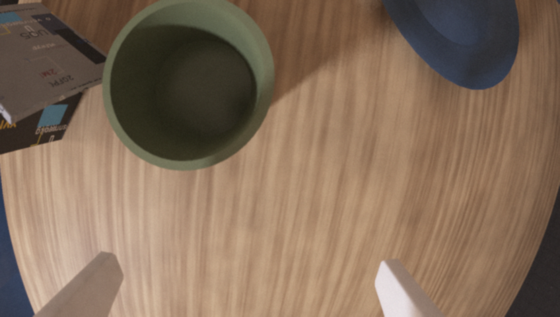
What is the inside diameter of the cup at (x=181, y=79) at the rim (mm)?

81

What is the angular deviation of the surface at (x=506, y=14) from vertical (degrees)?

74

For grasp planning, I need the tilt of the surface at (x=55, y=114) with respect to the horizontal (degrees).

90

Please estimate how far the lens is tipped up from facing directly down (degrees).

13

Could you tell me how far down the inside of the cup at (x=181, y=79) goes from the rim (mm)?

61

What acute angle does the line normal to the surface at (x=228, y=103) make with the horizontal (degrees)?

90

